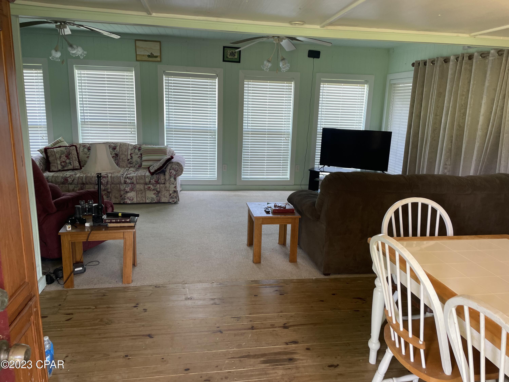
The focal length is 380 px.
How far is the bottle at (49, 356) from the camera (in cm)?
205.4
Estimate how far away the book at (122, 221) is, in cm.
315.5
